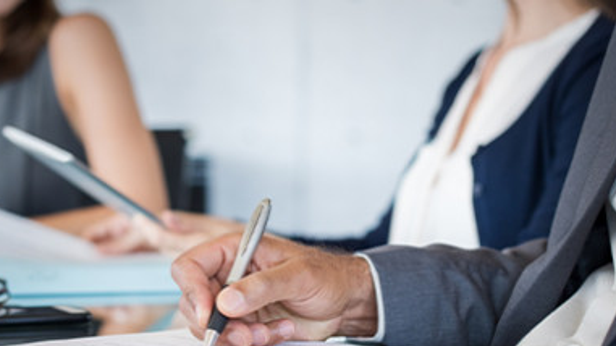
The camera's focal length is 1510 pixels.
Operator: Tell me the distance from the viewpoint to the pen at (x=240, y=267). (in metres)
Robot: About 1.200 metres
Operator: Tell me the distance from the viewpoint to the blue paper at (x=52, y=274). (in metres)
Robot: About 1.623 metres
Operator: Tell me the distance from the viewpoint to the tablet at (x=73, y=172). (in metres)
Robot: About 1.640 metres
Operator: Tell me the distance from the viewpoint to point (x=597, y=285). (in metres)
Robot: About 1.354 metres
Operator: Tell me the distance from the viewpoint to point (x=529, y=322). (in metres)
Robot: About 1.329 metres
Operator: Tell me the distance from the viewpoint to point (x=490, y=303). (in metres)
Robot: About 1.369 metres
